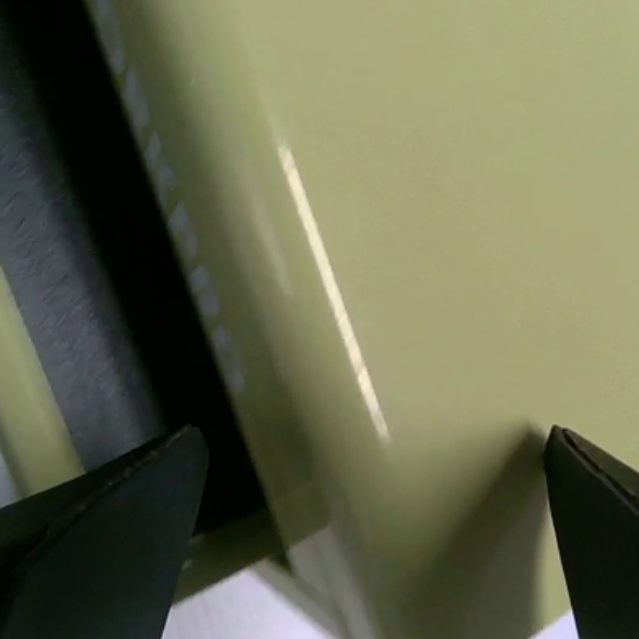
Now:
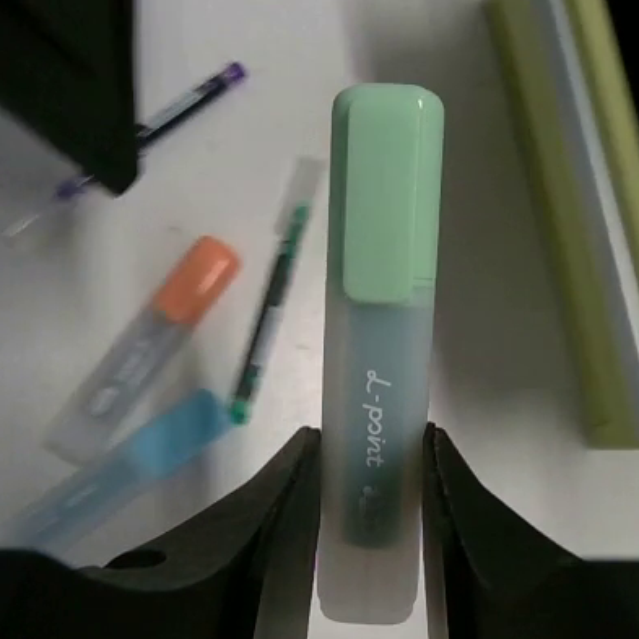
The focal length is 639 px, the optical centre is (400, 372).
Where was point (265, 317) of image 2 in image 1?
out of view
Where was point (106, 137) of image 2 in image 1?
moved
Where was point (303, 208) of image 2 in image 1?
out of view
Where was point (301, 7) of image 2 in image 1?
out of view
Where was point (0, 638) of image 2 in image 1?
on the gripper
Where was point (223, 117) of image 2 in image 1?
out of view
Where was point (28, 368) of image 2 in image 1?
out of view
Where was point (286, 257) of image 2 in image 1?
out of view
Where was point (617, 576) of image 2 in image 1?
on the gripper
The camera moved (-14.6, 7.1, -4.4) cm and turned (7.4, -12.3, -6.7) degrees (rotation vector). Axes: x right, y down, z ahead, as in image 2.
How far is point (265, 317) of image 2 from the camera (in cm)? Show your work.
Match in image 1: out of view, so can't triangulate
Depth ≈ 31.1 cm
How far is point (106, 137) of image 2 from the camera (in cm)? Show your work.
Match in image 1: it moved, so can't triangulate
Depth ≈ 18.1 cm
